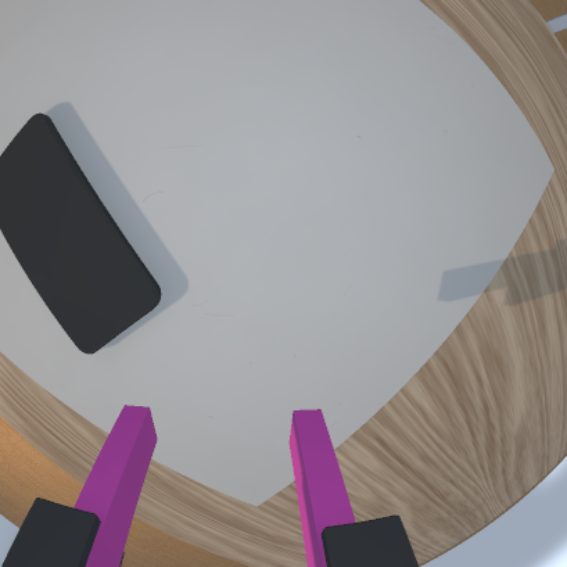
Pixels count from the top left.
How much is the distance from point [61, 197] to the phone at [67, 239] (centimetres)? 2.5 centimetres
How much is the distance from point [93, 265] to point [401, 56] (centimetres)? 22.5 centimetres
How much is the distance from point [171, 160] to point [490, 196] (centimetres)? 20.2 centimetres
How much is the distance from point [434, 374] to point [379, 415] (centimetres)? 5.2 centimetres
